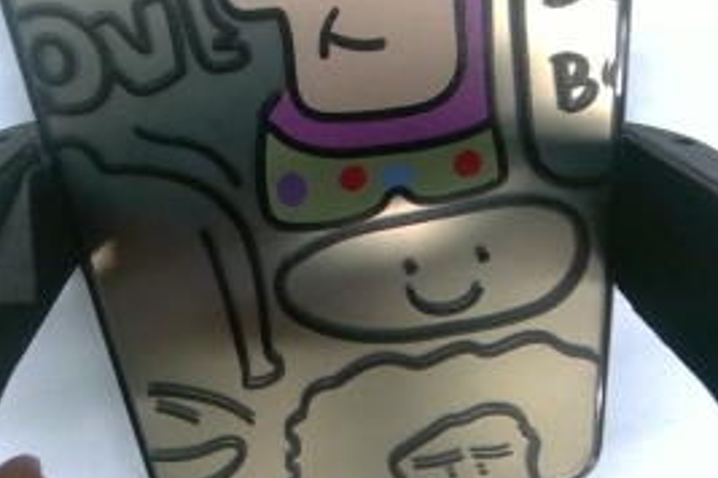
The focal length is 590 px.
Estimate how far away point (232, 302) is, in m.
0.08
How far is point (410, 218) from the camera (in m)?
0.08
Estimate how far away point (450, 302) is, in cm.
8.4
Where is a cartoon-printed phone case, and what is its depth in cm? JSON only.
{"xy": [318, 36], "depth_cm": 7.1}
